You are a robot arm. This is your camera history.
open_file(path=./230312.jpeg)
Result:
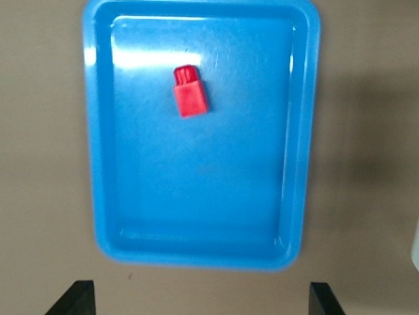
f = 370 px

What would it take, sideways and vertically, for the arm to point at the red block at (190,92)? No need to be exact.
left by 28 millimeters, up by 123 millimeters
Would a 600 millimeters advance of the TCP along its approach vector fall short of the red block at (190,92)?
no
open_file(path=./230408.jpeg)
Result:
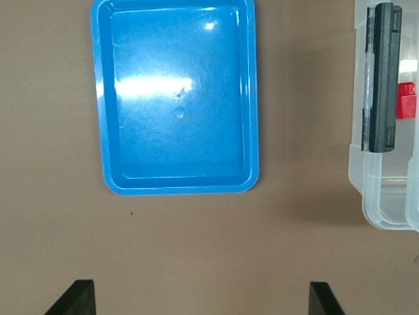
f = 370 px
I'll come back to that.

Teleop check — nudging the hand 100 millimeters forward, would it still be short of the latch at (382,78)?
yes
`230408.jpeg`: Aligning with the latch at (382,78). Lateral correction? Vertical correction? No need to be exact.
right by 201 millimeters, up by 143 millimeters
